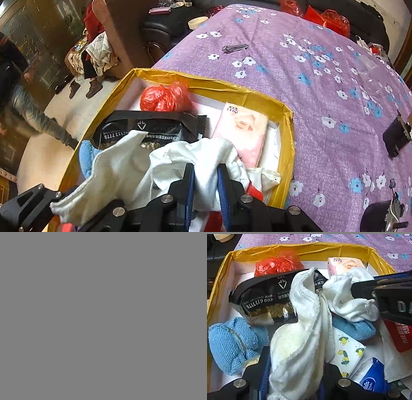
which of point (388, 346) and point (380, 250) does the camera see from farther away Point (380, 250).
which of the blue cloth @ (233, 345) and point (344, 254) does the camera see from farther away Point (344, 254).
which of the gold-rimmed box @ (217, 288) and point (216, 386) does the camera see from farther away The gold-rimmed box @ (217, 288).
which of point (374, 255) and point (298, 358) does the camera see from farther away Point (374, 255).
